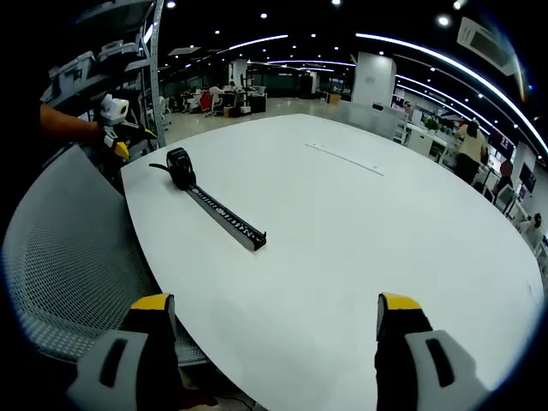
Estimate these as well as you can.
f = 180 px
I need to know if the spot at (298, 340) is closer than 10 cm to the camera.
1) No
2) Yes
1) No
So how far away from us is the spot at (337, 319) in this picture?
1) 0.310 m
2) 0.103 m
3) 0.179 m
3) 0.179 m
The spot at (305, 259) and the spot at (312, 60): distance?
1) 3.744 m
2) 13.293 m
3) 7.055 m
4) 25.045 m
3) 7.055 m
